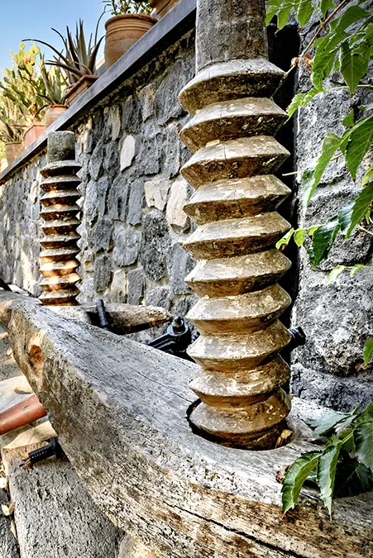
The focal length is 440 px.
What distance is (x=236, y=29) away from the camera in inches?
21.1

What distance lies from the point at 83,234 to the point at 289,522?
3010 mm

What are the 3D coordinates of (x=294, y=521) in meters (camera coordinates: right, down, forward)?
(0.10, 0.22, 0.41)

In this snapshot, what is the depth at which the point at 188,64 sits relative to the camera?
1.97m

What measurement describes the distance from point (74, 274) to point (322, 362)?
96 centimetres

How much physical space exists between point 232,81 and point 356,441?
1.36 ft

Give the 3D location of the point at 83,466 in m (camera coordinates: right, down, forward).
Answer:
(-0.15, 0.27, 0.64)

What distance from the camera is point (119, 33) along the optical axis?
2.59 m

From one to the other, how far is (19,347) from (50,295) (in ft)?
1.83

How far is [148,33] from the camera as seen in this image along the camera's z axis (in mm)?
2128

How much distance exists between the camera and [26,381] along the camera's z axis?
1342 millimetres

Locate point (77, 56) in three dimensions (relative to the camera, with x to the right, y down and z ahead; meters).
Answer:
(-0.93, -1.90, 3.72)

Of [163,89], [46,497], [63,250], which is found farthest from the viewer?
[163,89]

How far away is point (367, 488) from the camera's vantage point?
44 centimetres

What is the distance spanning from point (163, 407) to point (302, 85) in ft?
3.64

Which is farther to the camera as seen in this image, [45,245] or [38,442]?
[45,245]

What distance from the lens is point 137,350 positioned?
2.93 feet

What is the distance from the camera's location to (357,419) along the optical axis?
496 millimetres

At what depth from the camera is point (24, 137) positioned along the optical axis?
18.5 feet

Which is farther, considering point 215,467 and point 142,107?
point 142,107

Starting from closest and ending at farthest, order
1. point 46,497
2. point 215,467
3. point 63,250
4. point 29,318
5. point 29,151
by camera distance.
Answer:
point 215,467 < point 46,497 < point 29,318 < point 63,250 < point 29,151

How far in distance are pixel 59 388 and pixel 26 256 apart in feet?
15.2

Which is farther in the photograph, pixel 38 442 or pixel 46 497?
pixel 38 442
